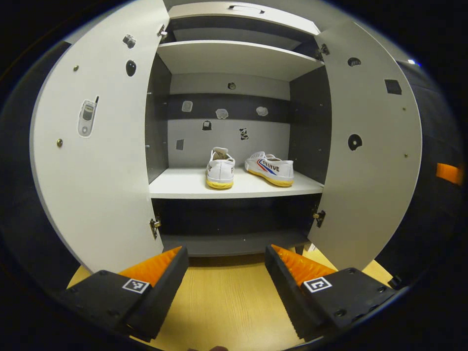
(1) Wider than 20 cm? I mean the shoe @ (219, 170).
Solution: no
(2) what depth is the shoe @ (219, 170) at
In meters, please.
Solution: 0.36 m
